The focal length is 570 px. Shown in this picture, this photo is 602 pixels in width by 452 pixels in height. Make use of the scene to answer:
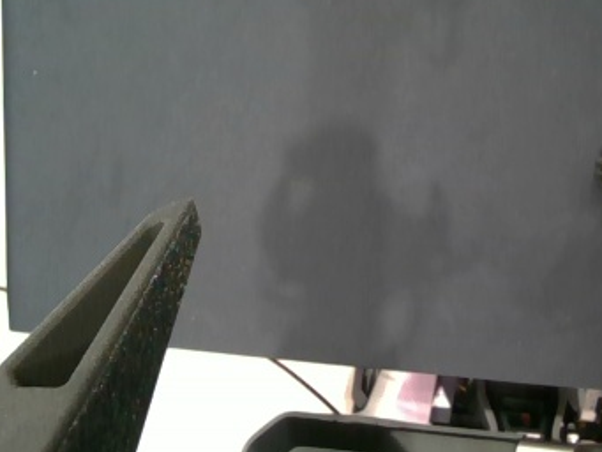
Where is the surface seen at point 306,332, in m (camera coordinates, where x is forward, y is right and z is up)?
(0.430, 0.005, -0.080)

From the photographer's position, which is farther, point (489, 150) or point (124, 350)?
point (489, 150)

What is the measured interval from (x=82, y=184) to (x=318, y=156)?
0.544 feet

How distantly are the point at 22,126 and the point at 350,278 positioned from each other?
0.814 ft

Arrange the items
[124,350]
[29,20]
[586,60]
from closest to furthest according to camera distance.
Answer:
1. [124,350]
2. [586,60]
3. [29,20]

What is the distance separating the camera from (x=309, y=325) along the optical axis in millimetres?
429

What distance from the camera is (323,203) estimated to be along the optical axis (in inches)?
16.15

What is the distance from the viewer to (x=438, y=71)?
15.19 inches

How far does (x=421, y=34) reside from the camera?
1.255 feet

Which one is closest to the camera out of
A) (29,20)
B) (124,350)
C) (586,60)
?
(124,350)

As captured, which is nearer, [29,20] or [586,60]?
[586,60]

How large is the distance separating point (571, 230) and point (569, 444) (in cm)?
21.3

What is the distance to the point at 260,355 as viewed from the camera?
1.431 feet

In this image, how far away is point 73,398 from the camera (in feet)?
0.254

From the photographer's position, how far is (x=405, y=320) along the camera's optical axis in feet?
1.383

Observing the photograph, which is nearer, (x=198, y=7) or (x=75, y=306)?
(x=75, y=306)

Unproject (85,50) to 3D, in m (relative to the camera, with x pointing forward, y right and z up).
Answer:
(0.403, -0.141, 0.116)

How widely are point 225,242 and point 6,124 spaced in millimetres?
166

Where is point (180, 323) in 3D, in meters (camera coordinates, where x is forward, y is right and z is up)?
(0.435, -0.086, -0.073)

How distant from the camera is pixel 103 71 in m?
0.405

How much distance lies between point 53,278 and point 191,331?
0.343 ft

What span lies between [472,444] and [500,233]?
0.198 metres

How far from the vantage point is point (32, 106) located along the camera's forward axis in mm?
413
